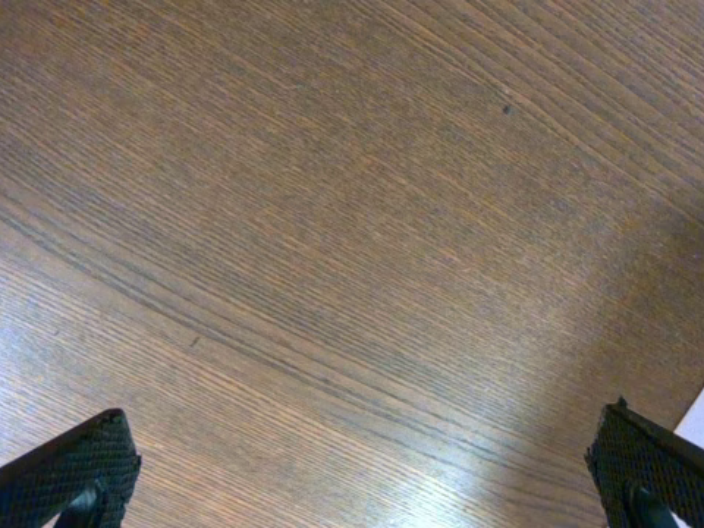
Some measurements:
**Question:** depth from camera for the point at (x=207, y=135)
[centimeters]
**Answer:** 21.3 centimeters

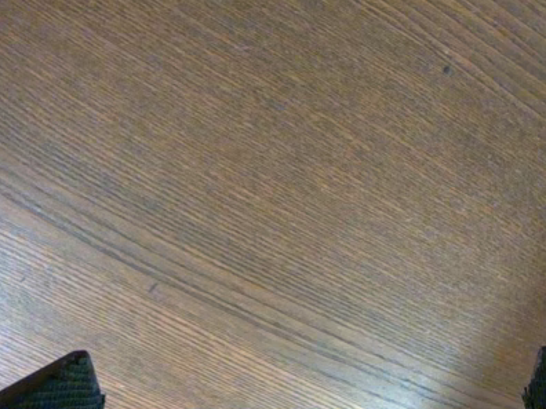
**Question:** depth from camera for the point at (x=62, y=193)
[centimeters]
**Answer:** 22.4 centimeters

